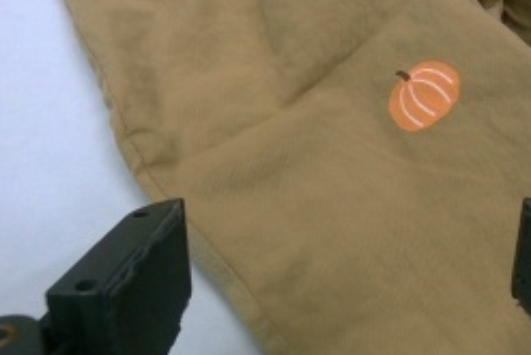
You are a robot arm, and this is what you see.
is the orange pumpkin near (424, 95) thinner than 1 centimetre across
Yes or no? no
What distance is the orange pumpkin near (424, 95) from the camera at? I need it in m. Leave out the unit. 0.185
